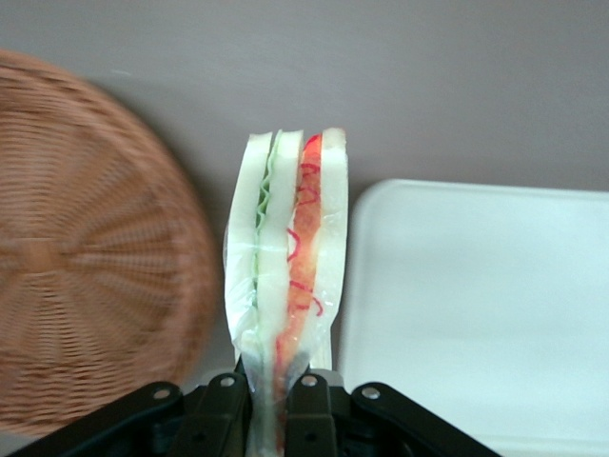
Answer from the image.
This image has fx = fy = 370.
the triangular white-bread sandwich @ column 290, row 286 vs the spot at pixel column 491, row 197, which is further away The spot at pixel column 491, row 197
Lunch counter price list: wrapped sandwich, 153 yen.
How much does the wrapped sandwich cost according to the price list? The wrapped sandwich costs 153 yen.
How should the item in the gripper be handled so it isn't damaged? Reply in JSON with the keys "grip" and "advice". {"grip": "gentle", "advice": "Hold it lightly so the soft bread and filling aren't squashed, and avoid tearing the clear wrapping."}
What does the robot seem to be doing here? Picking up or moving a sandwich
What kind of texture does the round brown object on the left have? Woven, like wicker
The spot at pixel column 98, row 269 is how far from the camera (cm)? 30.4 cm
